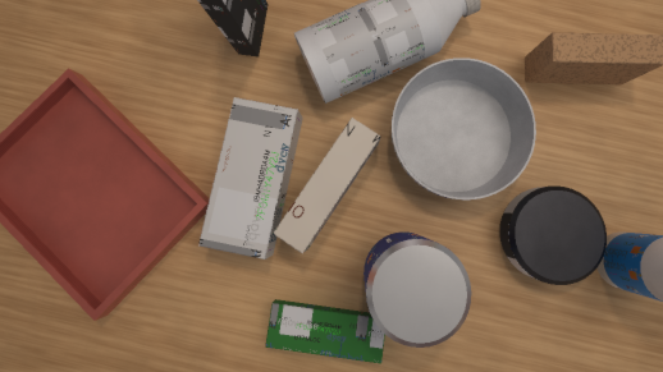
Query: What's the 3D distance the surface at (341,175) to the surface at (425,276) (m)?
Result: 0.110
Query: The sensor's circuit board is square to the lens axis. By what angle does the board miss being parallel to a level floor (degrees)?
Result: 4
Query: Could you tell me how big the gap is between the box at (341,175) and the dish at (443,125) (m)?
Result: 0.010
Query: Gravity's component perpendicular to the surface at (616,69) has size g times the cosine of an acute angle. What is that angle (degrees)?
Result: 90
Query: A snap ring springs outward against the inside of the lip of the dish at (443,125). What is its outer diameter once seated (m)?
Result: 0.121
